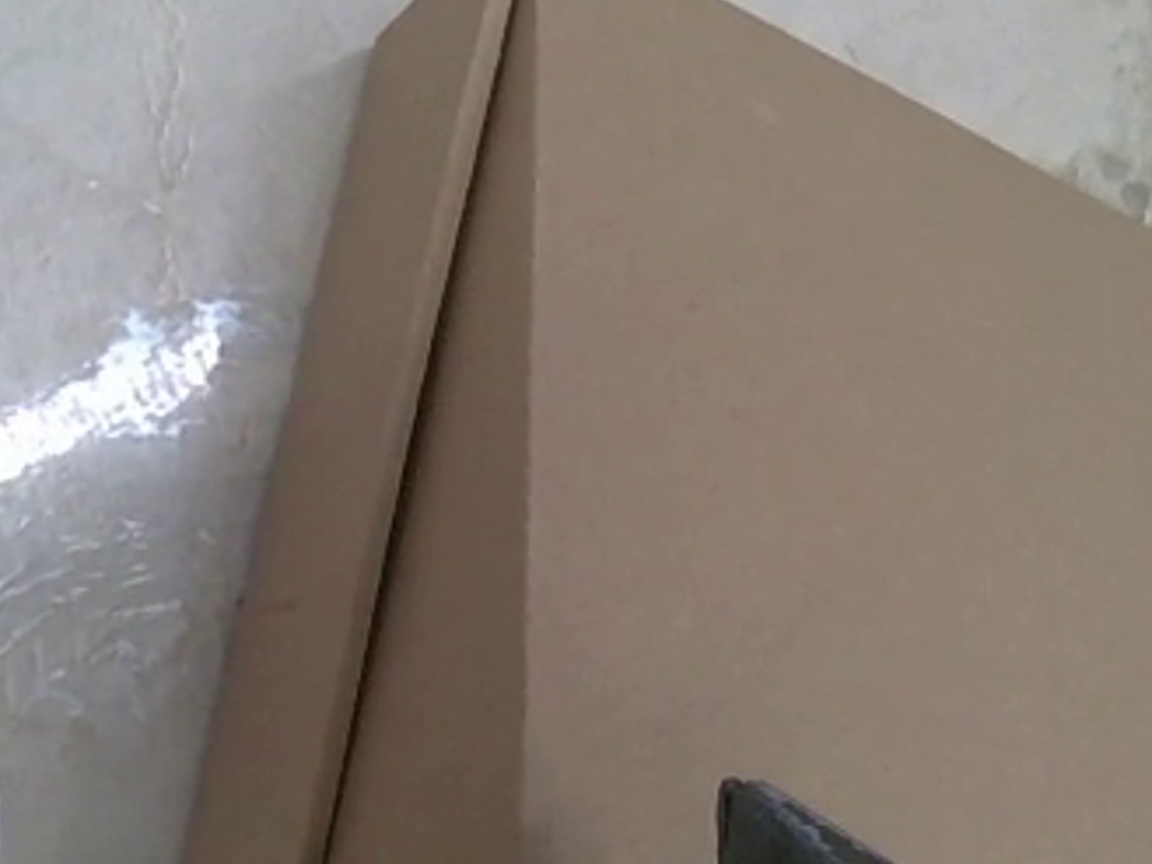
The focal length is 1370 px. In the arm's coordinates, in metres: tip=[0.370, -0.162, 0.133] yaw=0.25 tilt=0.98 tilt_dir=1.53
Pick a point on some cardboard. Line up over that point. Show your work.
Cardboard: at (758, 432)
Going straight down, the gripper lands at: (115, 757)
Error right in the image ~ 0.083 m
Error up in the image ~ 0.054 m
Image right, in the arm's axes = (cos(yaw), sin(yaw)) = (cos(0.25), sin(0.25)) = (0.969, 0.247)
Image up, in the arm's axes = (-sin(yaw), cos(yaw)) = (-0.247, 0.969)
Move = error right * image right + error up * image up = 0.083 * (0.969, 0.247) + 0.054 * (-0.247, 0.969) = (0.067, 0.073) m
Target = tip + move = (0.370, -0.162) + (0.067, 0.073) = (0.437, -0.089) m
Length of the move = sqrt(0.067**2 + 0.073**2) = 0.099 m
Lined up already (within 0.02 m)? 0.099 >= 0.02, so no
